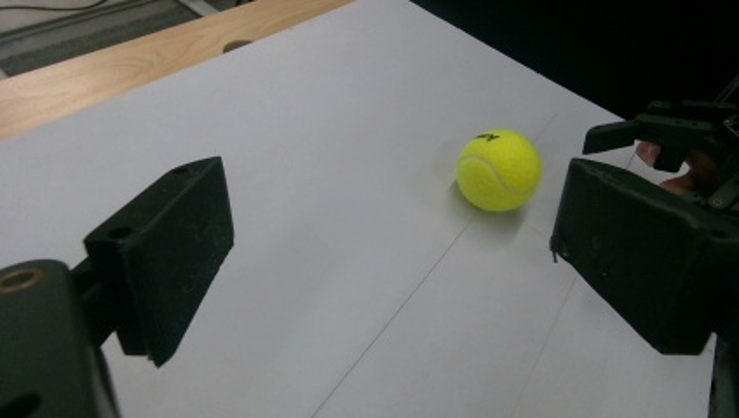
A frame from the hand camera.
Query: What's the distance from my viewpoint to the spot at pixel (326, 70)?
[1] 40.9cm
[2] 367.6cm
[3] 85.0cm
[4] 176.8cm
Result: [1] 40.9cm
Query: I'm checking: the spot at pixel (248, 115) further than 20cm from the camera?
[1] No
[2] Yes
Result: [2] Yes
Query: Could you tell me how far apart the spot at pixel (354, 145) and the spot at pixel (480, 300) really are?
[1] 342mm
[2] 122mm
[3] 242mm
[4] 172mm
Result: [4] 172mm
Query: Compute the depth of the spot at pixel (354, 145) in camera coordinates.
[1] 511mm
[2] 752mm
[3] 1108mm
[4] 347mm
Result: [4] 347mm
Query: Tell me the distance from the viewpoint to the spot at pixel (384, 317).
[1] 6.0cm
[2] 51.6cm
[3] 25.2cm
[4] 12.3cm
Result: [3] 25.2cm
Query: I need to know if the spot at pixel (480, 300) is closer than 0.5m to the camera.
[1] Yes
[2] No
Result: [1] Yes
